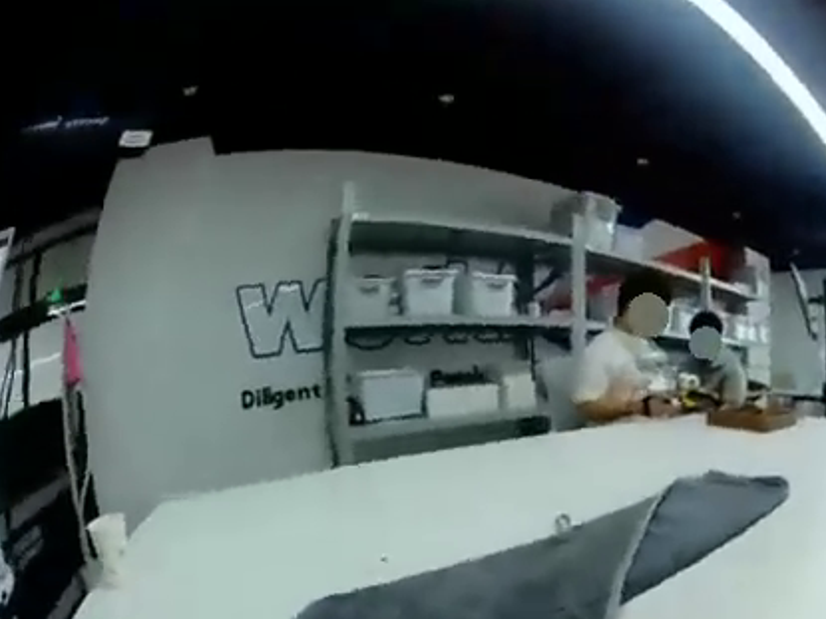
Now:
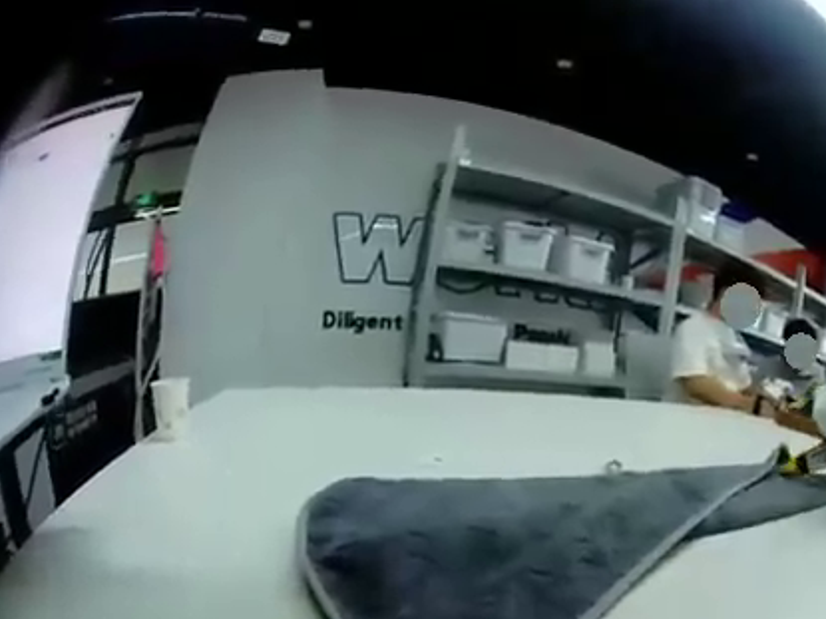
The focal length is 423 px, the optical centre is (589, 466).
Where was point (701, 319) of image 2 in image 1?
[611, 334]
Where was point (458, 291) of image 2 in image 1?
[369, 348]
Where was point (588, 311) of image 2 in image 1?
[500, 343]
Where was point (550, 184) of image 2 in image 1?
[444, 224]
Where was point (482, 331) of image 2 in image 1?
[399, 385]
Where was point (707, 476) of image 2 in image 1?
[655, 508]
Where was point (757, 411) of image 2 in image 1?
[686, 415]
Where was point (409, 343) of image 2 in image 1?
[329, 410]
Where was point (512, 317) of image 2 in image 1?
[426, 364]
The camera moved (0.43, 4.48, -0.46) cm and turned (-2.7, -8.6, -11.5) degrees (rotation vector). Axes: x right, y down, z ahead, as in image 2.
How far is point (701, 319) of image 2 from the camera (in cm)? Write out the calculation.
Same point in image 1: (611, 334)
Lens distortion: too large to triangulate
Depth by eye ≈ 166.7 cm
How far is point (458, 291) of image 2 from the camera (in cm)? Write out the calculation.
Same point in image 1: (369, 348)
Lens distortion: too large to triangulate
Depth by eye ≈ 248.2 cm
